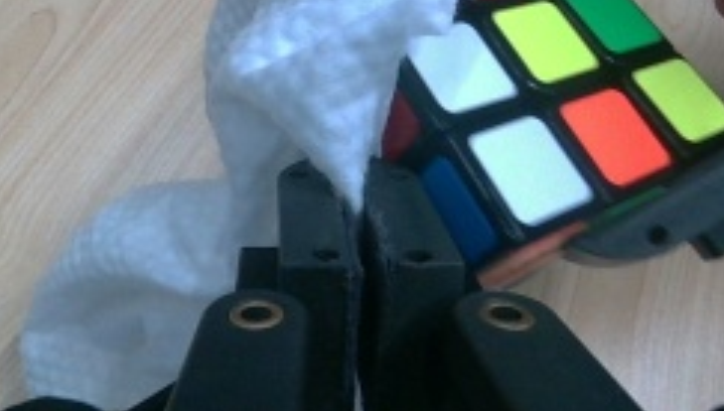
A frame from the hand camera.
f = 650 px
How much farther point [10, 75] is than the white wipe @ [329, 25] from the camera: 133 millimeters.
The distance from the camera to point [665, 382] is 202 millimeters.
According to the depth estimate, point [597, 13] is 114 millimeters from the camera.
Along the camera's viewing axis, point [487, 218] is 89 millimeters out.
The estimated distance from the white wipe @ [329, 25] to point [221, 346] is 43 millimeters.
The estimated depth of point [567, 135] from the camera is 98 millimeters.
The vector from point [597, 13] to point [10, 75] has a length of 194 millimeters.
